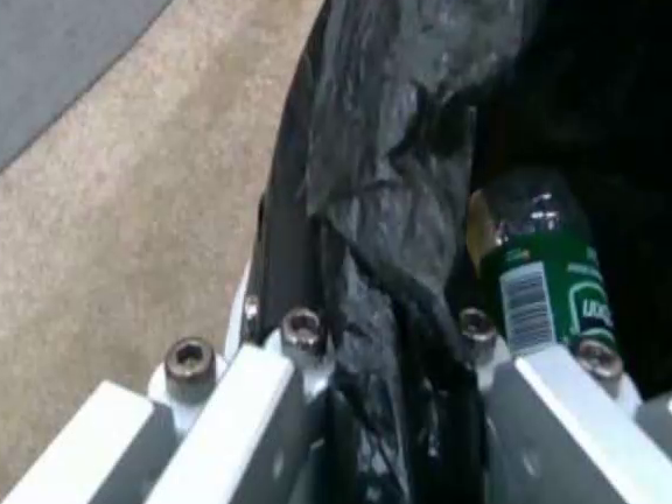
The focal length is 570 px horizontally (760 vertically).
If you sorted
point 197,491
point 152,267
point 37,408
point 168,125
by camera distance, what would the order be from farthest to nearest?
point 168,125, point 152,267, point 37,408, point 197,491

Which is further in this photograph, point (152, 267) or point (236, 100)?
point (236, 100)

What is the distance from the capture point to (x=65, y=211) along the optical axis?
1.589 ft

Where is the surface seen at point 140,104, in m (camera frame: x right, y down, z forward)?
(-0.192, -0.109, 0.544)

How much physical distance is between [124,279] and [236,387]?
41.4 cm

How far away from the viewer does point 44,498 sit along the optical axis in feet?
0.225

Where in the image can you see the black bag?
[428,42]

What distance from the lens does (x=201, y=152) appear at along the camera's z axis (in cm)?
53.0

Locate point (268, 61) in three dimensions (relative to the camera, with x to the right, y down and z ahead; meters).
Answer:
(-0.070, -0.152, 0.590)

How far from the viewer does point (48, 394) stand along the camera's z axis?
419 mm

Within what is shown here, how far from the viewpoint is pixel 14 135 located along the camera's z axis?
0.482 meters

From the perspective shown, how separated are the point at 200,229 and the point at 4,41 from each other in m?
0.195

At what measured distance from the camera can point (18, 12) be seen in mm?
431

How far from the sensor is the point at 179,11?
1.976 feet

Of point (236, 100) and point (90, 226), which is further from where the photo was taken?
point (236, 100)

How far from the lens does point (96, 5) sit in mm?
500

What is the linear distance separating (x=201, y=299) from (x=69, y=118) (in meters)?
0.198

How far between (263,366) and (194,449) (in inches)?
0.63
